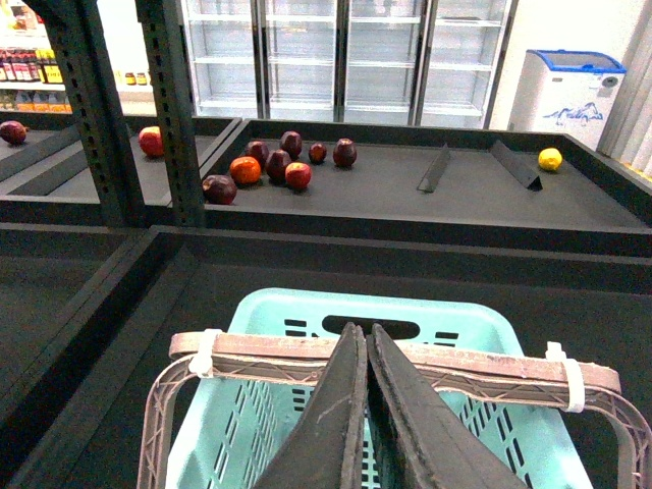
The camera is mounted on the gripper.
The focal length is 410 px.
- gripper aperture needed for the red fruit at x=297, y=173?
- 2.8 in.
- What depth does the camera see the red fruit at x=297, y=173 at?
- 44.9 in.
